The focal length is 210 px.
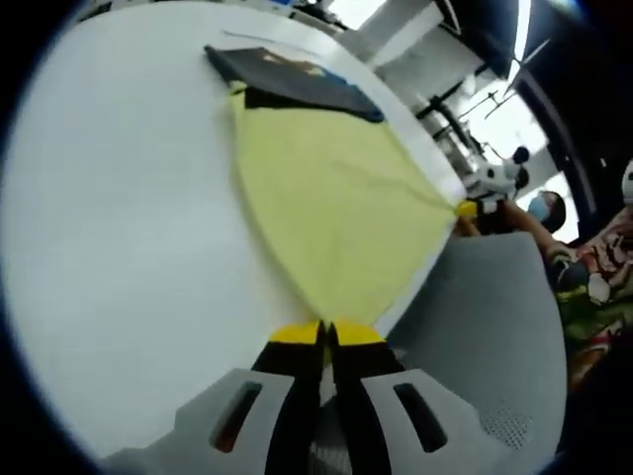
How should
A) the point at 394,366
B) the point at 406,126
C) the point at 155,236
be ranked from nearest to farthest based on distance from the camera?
the point at 394,366, the point at 155,236, the point at 406,126

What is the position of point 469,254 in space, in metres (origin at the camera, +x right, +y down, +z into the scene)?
(0.239, 0.037, 0.287)

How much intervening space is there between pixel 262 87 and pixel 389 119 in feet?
1.19

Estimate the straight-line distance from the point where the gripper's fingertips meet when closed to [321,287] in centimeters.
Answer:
2.2

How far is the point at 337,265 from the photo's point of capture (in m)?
0.16

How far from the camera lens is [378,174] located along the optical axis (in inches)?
9.93

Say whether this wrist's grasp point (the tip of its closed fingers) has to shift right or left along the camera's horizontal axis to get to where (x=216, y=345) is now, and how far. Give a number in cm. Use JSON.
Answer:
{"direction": "left", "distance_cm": 5.8}

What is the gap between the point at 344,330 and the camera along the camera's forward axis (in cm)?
9.8

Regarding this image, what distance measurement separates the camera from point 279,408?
0.04 metres

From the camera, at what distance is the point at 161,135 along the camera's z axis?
0.12 metres

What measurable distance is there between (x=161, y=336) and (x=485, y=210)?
48.6 cm

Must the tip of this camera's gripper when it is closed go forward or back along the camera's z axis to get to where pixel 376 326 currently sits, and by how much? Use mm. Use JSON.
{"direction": "forward", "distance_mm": 40}

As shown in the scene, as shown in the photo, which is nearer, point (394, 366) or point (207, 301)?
point (394, 366)

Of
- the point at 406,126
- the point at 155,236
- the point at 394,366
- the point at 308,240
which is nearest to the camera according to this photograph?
the point at 394,366

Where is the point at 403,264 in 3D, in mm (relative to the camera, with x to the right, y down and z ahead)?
(80, 33, 203)

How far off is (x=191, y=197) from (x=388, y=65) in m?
4.90

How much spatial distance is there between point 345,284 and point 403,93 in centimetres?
490.5

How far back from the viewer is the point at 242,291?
11.6 cm

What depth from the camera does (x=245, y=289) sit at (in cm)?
11.8

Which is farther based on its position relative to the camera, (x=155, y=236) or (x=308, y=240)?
(x=308, y=240)

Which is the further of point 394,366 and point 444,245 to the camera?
point 444,245

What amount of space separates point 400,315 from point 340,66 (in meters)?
0.64

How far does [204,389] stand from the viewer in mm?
76

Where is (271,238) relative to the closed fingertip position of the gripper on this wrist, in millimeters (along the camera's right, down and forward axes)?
(-34, -46, 15)

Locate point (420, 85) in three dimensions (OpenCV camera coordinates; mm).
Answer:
(2046, -3124, 3320)

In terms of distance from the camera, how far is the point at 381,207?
0.744ft

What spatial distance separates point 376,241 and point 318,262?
0.234 ft
